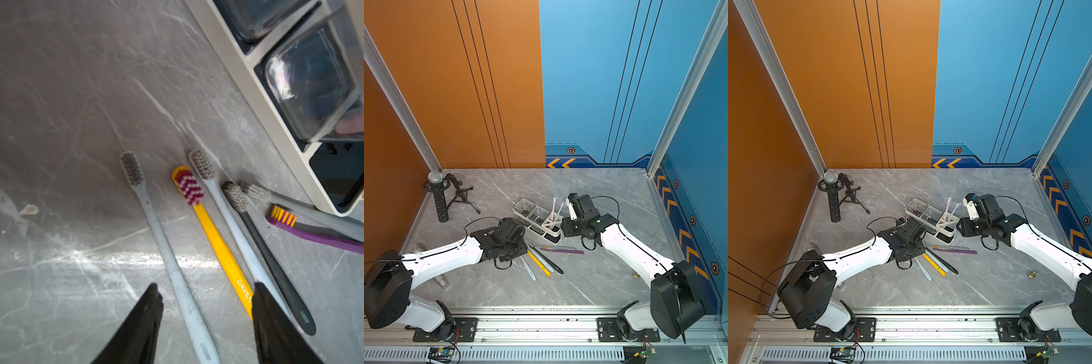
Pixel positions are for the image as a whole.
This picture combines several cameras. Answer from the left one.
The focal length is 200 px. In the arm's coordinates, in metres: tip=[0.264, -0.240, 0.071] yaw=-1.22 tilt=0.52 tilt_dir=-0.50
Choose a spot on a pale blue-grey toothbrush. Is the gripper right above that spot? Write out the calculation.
Pale blue-grey toothbrush: pixel (163, 240)
Where the gripper would land: (176, 243)
Error right in the image ≈ -0.009 m
Error up in the image ≈ 0.004 m
Image right, in the arm's axes = (cos(yaw), sin(yaw)) = (cos(-1.22), sin(-1.22)) = (0.344, -0.939)
Image up, in the arm's axes = (-sin(yaw), cos(yaw)) = (0.939, 0.344)
Move = error right × image right + error up × image up = -0.009 × (0.344, -0.939) + 0.004 × (0.939, 0.344) = (0.001, 0.010) m
New position = tip + move = (0.264, -0.240) + (0.001, 0.010) = (0.265, -0.230) m
Length of the move = √(0.001² + 0.010²) = 0.010 m
Lined up (within 0.02 m)? 0.010 < 0.02, so yes
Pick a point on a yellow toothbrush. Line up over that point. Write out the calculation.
Yellow toothbrush: pixel (216, 245)
Where the gripper would land: (176, 243)
Error right in the image ≈ 0.028 m
Error up in the image ≈ -0.004 m
Image right, in the arm's axes = (cos(yaw), sin(yaw)) = (cos(-1.22), sin(-1.22)) = (0.344, -0.939)
Image up, in the arm's axes = (-sin(yaw), cos(yaw)) = (0.939, 0.344)
Move = error right × image right + error up × image up = 0.028 × (0.344, -0.939) + (-0.004) × (0.939, 0.344) = (0.006, -0.028) m
New position = tip + move = (0.264, -0.240) + (0.006, -0.028) = (0.270, -0.268) m
Length of the move = √(0.006² + (-0.028)²) = 0.029 m
Lined up before moving (within 0.02 m)? 0.029 ≥ 0.02, so no
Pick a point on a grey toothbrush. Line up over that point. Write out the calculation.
Grey toothbrush: pixel (333, 220)
Where the gripper would land: (176, 243)
Error right in the image ≈ 0.152 m
Error up in the image ≈ -0.001 m
Image right, in the arm's axes = (cos(yaw), sin(yaw)) = (cos(-1.22), sin(-1.22)) = (0.344, -0.939)
Image up, in the arm's axes = (-sin(yaw), cos(yaw)) = (0.939, 0.344)
Move = error right × image right + error up × image up = 0.152 × (0.344, -0.939) + (-0.001) × (0.939, 0.344) = (0.051, -0.143) m
New position = tip + move = (0.264, -0.240) + (0.051, -0.143) = (0.315, -0.383) m
Length of the move = √(0.051² + (-0.143)²) = 0.152 m
Lined up before moving (within 0.02 m)? 0.152 ≥ 0.02, so no
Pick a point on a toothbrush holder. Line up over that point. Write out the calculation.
Toothbrush holder: pixel (263, 104)
Where the gripper would land: (176, 243)
Error right in the image ≈ 0.059 m
Error up in the image ≈ 0.091 m
Image right, in the arm's axes = (cos(yaw), sin(yaw)) = (cos(-1.22), sin(-1.22)) = (0.344, -0.939)
Image up, in the arm's axes = (-sin(yaw), cos(yaw)) = (0.939, 0.344)
Move = error right × image right + error up × image up = 0.059 × (0.344, -0.939) + 0.091 × (0.939, 0.344) = (0.106, -0.024) m
New position = tip + move = (0.264, -0.240) + (0.106, -0.024) = (0.370, -0.264) m
Length of the move = √(0.106² + (-0.024)²) = 0.109 m
Lined up before moving (within 0.02 m)? 0.109 ≥ 0.02, so no
